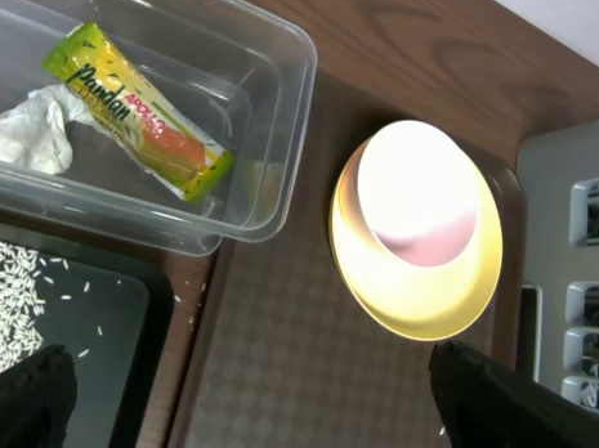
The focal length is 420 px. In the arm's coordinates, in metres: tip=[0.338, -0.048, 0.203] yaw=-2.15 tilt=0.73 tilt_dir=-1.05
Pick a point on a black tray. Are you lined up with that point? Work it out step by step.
Black tray: at (125, 305)
Where the gripper would land, going straight down: (133, 316)
Error right in the image ≈ -0.005 m
Error up in the image ≈ 0.008 m
Image right, in the arm's axes = (cos(yaw), sin(yaw)) = (cos(-2.15), sin(-2.15)) = (-0.547, -0.837)
Image up, in the arm's axes = (-sin(yaw), cos(yaw)) = (0.837, -0.547)
Move = error right × image right + error up × image up = -0.005 × (-0.547, -0.837) + 0.008 × (0.837, -0.547) = (0.009, 0.000) m
New position = tip + move = (0.338, -0.048) + (0.009, 0.000) = (0.347, -0.048) m
Distance to move = √(0.009² + 0.000²) = 0.009 m
Lined up (within 0.02 m)? 0.009 < 0.02, so yes
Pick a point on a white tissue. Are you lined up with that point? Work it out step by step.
White tissue: at (25, 137)
Where the gripper would land, going straight down: (133, 316)
Error right in the image ≈ -0.073 m
Error up in the image ≈ 0.105 m
Image right, in the arm's axes = (cos(yaw), sin(yaw)) = (cos(-2.15), sin(-2.15)) = (-0.547, -0.837)
Image up, in the arm's axes = (-sin(yaw), cos(yaw)) = (0.837, -0.547)
Move = error right × image right + error up × image up = -0.073 × (-0.547, -0.837) + 0.105 × (0.837, -0.547) = (0.128, 0.004) m
New position = tip + move = (0.338, -0.048) + (0.128, 0.004) = (0.466, -0.044) m
Distance to move = √(0.128² + 0.004²) = 0.128 m
Lined up (within 0.02 m)? 0.128 ≥ 0.02, so no
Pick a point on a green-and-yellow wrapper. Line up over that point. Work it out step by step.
Green-and-yellow wrapper: at (165, 143)
Where the gripper would land, going straight down: (133, 316)
Error right in the image ≈ 0.014 m
Error up in the image ≈ 0.120 m
Image right, in the arm's axes = (cos(yaw), sin(yaw)) = (cos(-2.15), sin(-2.15)) = (-0.547, -0.837)
Image up, in the arm's axes = (-sin(yaw), cos(yaw)) = (0.837, -0.547)
Move = error right × image right + error up × image up = 0.014 × (-0.547, -0.837) + 0.120 × (0.837, -0.547) = (0.093, -0.077) m
New position = tip + move = (0.338, -0.048) + (0.093, -0.077) = (0.431, -0.125) m
Distance to move = √(0.093² + (-0.077)²) = 0.121 m
Lined up to begin with (within 0.02 m)? 0.121 ≥ 0.02, so no
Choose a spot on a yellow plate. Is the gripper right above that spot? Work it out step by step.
Yellow plate: at (423, 300)
Where the gripper would land, going straight down: (133, 316)
Error right in the image ≈ 0.249 m
Error up in the image ≈ 0.011 m
Image right, in the arm's axes = (cos(yaw), sin(yaw)) = (cos(-2.15), sin(-2.15)) = (-0.547, -0.837)
Image up, in the arm's axes = (-sin(yaw), cos(yaw)) = (0.837, -0.547)
Move = error right × image right + error up × image up = 0.249 × (-0.547, -0.837) + 0.011 × (0.837, -0.547) = (-0.127, -0.214) m
New position = tip + move = (0.338, -0.048) + (-0.127, -0.214) = (0.211, -0.262) m
Distance to move = √((-0.127)² + (-0.214)²) = 0.249 m
Lined up (within 0.02 m)? 0.249 ≥ 0.02, so no
